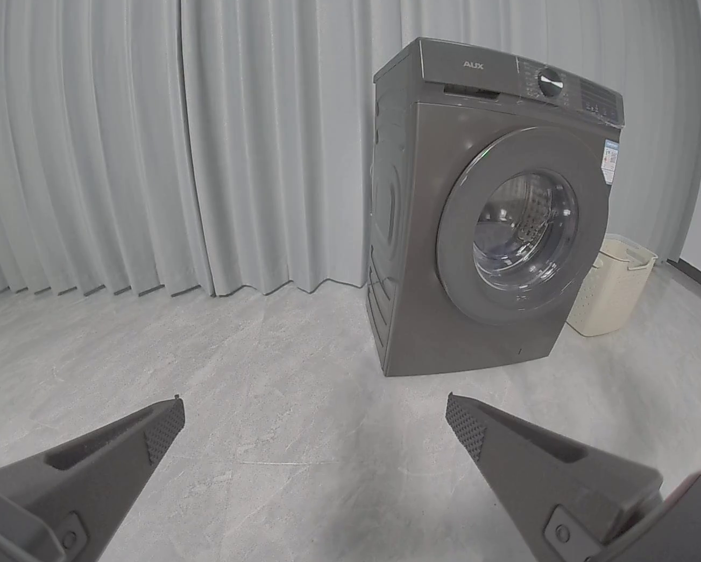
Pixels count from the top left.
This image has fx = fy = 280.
<question>Work out how far the spot at (239, 477) is from the camera's viewpoint.</question>
<answer>20.7 inches</answer>
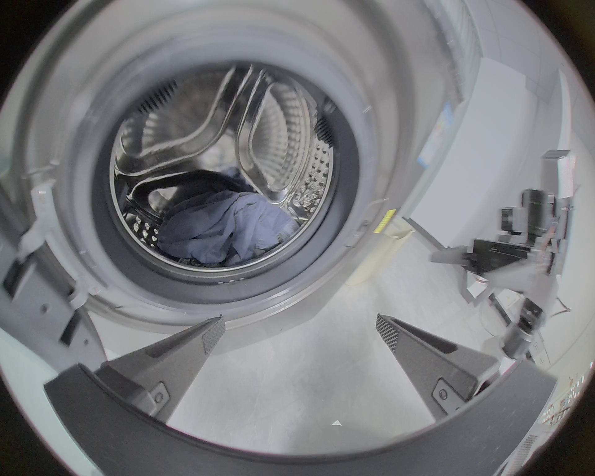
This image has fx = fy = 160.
<question>Work out how far the spot at (244, 299) is from the camera's viewpoint.</question>
<answer>9.9 inches</answer>
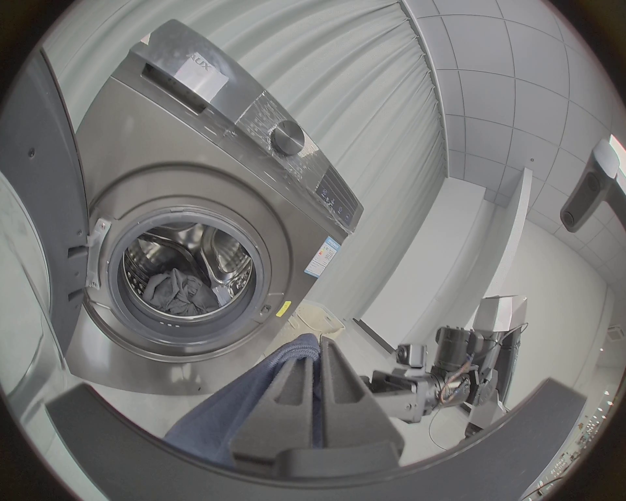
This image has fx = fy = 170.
<question>Work out how far the spot at (276, 210) is from the camera's viewpoint.</question>
<answer>12.2 inches</answer>
